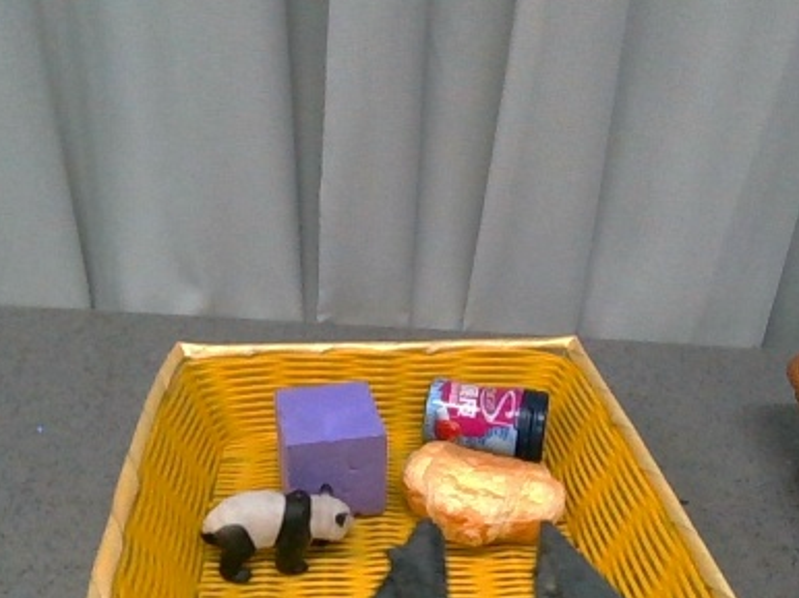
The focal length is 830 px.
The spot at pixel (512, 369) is 47 mm above the tabletop.
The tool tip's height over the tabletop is 275 mm.
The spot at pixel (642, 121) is 185 mm above the tabletop.
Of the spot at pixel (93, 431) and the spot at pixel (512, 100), the spot at pixel (93, 431) is lower.
